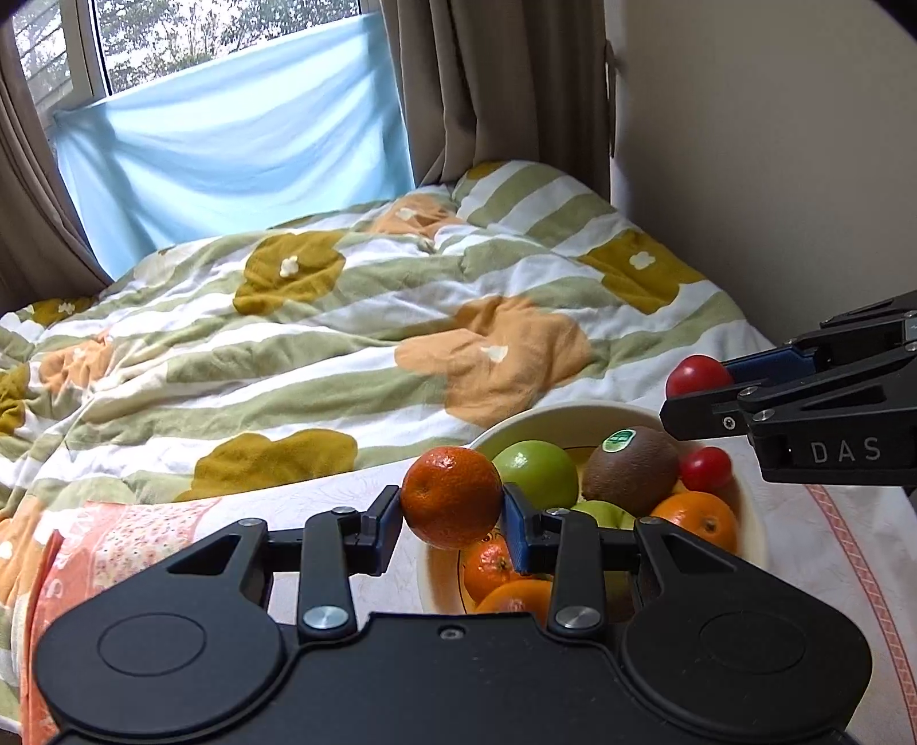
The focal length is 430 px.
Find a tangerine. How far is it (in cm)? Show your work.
Location: (450, 490)
Endpoints: (443, 549), (459, 447)
Apparent size = √((459 − 443)² + (549 − 447)²) = 103 px
Actual size ≈ 3.5 cm
Depth = focal length × actual size ÷ apparent size = 430 × 3.5 ÷ 103 = 14.6 cm
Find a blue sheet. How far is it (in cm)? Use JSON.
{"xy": [287, 128], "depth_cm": 105.7}
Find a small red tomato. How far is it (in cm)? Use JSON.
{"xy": [705, 469], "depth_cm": 21.0}
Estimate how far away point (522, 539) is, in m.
0.107
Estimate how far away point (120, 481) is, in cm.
54.0
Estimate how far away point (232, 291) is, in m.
0.804
